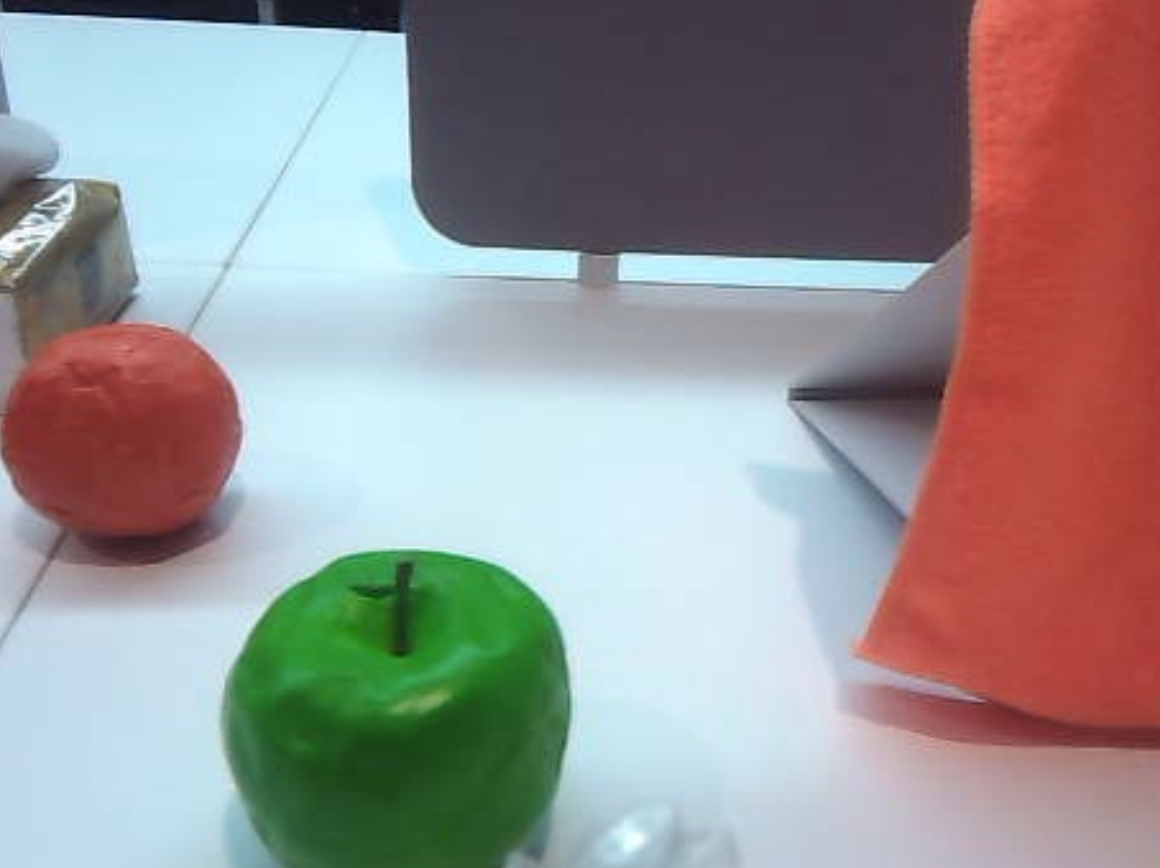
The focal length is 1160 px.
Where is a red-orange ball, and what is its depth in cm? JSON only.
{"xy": [123, 414], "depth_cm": 36.2}
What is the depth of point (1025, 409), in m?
0.292
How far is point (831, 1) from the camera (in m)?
0.583
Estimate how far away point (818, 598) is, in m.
0.402
